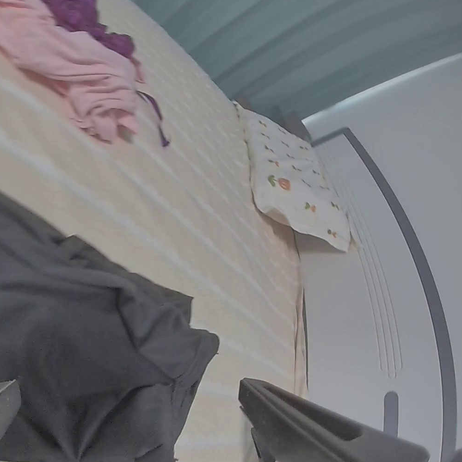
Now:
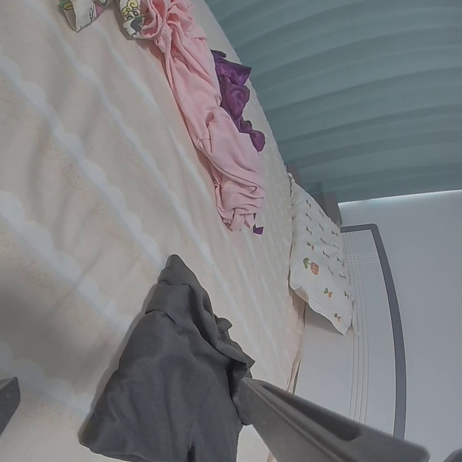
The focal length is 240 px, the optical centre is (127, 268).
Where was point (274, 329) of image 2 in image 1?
[246, 261]
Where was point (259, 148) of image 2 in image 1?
[123, 50]
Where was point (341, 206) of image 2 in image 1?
[305, 122]
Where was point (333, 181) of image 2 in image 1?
[290, 100]
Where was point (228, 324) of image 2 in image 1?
[82, 242]
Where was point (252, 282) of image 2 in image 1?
[175, 203]
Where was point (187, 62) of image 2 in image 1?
out of view
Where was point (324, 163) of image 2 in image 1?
[273, 84]
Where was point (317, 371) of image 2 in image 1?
[327, 302]
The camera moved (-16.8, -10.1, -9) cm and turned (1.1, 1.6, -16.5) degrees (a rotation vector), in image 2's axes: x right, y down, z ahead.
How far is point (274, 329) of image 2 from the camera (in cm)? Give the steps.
In image 1: (246, 261)
Lens distortion: too large to triangulate
Estimated depth: about 58.7 cm
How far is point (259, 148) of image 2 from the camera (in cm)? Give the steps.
In image 1: (123, 50)
Lens distortion: too large to triangulate
Estimated depth: about 41.1 cm
